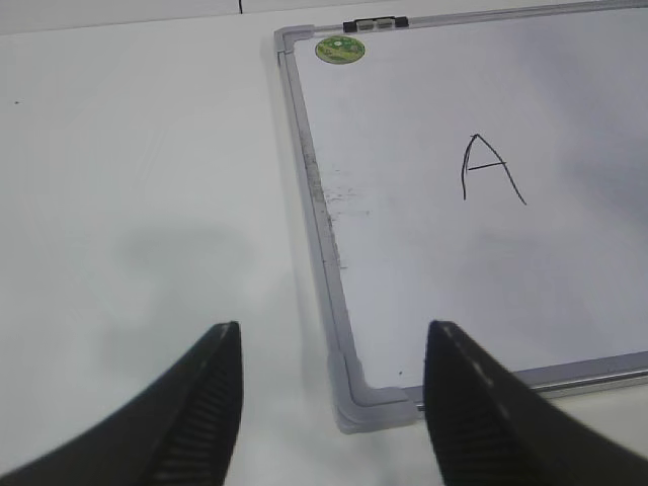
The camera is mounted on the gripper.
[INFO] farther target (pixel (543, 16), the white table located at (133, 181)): pixel (543, 16)
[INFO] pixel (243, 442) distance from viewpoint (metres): 0.30
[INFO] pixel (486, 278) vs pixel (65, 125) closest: pixel (486, 278)
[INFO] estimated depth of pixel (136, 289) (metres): 0.37
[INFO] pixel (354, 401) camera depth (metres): 0.30
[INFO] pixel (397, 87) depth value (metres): 0.51
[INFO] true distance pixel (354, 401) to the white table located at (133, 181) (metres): 0.27
